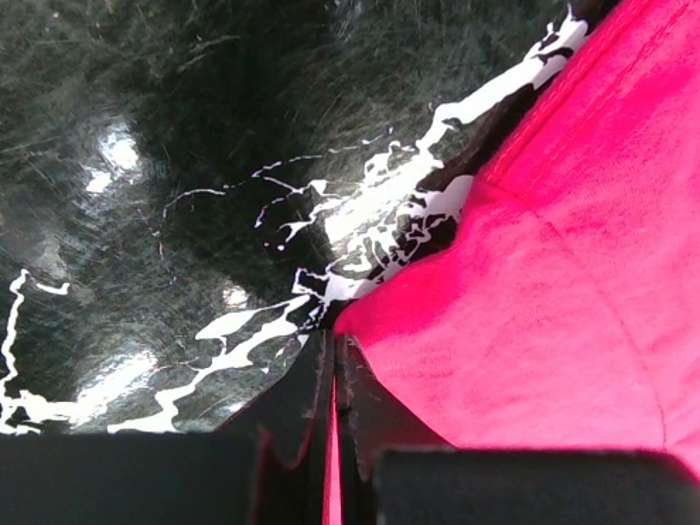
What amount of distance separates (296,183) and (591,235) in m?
0.077

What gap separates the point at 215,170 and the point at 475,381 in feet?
0.345

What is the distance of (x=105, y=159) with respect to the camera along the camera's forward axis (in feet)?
0.349

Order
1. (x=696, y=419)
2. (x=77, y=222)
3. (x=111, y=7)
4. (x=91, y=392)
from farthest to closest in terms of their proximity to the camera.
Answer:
(x=696, y=419) → (x=91, y=392) → (x=77, y=222) → (x=111, y=7)

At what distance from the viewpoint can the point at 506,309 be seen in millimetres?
153

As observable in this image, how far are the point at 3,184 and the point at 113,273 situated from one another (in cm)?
2.9

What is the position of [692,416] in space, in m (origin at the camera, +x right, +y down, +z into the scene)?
(0.136, 0.061, 0.217)

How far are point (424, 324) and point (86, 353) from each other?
3.40 inches

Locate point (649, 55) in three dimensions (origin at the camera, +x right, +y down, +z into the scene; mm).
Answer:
(61, -42, 113)

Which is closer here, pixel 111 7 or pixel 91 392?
pixel 111 7

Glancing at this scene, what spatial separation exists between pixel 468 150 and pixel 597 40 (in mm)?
32

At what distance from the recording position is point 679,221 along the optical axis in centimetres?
14.6

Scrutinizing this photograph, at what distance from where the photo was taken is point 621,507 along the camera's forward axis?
0.031 metres

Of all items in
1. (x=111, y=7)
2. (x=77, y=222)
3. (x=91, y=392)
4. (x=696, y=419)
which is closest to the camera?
(x=111, y=7)

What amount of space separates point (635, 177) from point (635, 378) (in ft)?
0.294

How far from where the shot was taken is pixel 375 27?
102mm

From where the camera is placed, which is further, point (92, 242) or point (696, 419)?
point (696, 419)

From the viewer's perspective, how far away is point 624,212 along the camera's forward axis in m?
0.139

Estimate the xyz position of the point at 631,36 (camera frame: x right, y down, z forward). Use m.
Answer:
(0.055, -0.044, 0.108)

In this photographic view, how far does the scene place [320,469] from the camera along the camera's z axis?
0.068 meters

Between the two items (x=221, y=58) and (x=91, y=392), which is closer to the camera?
(x=221, y=58)

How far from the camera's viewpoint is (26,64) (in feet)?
0.306

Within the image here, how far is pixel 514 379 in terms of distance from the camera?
17.6 centimetres
